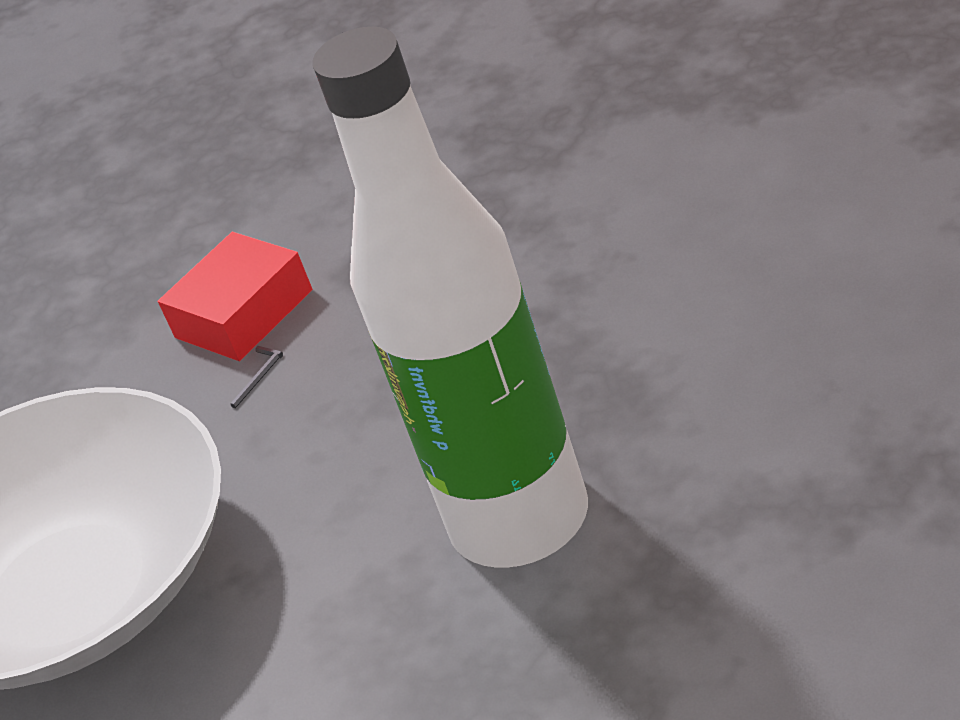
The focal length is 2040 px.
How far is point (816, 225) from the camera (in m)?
0.930
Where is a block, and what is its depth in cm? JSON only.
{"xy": [235, 295], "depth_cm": 96.3}
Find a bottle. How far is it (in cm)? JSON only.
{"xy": [449, 320], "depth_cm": 73.6}
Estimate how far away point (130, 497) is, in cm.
90.1
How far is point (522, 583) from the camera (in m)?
0.812
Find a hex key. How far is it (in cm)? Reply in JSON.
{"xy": [259, 374], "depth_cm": 94.9}
